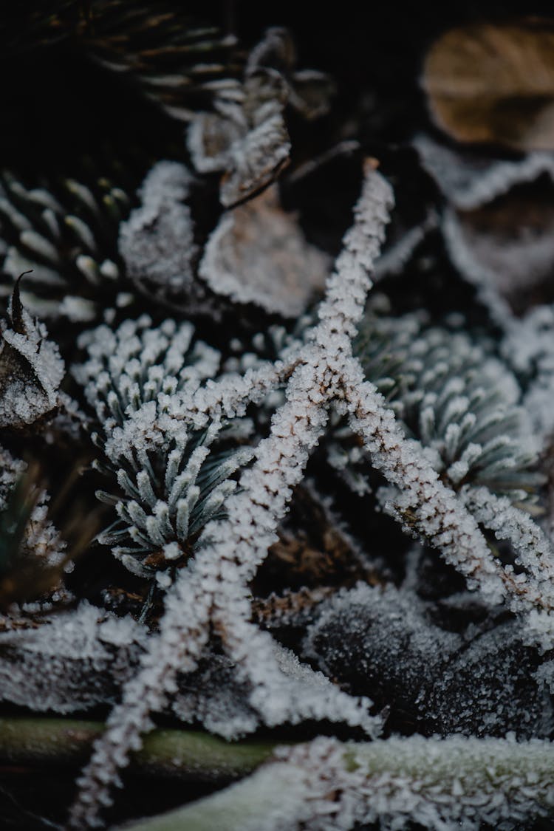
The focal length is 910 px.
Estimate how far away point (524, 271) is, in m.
0.269
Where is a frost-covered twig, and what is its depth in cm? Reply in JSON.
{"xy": [419, 487], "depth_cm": 19.2}
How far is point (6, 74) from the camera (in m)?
0.233
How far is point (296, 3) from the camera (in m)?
0.273
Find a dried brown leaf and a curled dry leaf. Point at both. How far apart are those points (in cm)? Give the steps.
Dried brown leaf: at (264, 258), depth ≈ 23.6 cm
Curled dry leaf: at (255, 118), depth ≈ 23.2 cm
Offset across the image ≈ 3.5 cm
Depth offset = 23.6 - 23.2 = 0.4 cm
Straight-line distance = √(offset across the image² + depth offset²) = √(3.5² + 0.4²) = 3.5 cm
